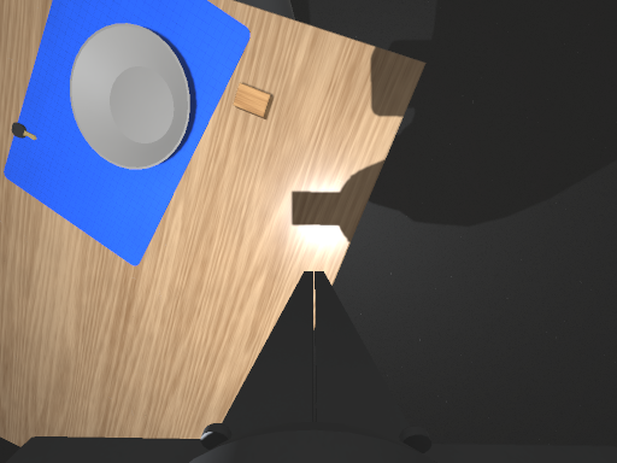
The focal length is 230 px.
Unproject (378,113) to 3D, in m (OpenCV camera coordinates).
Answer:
(0.089, -0.148, 0.284)

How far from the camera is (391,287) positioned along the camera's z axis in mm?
1037

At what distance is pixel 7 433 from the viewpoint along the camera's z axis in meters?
0.493

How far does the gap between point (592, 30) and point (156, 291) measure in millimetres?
1525

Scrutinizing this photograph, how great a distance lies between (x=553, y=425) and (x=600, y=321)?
0.540 m

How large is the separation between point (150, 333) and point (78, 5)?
49.6 cm

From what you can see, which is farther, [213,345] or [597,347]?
[597,347]

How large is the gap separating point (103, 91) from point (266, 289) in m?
0.367

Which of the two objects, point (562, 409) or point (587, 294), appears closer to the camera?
point (587, 294)

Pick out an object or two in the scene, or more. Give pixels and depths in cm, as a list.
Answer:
- key (22, 132): 35.2 cm
- block (253, 100): 28.6 cm
- plate (129, 95): 31.8 cm

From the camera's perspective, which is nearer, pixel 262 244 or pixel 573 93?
pixel 262 244

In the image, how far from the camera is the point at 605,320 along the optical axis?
0.939 meters

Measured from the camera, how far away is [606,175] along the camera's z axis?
85.0 cm

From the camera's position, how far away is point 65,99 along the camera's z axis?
337 mm

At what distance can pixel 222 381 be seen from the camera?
390mm

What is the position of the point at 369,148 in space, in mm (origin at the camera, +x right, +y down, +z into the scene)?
(79, -107, 293)

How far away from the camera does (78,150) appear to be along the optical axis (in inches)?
13.72

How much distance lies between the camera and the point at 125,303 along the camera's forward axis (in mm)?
389
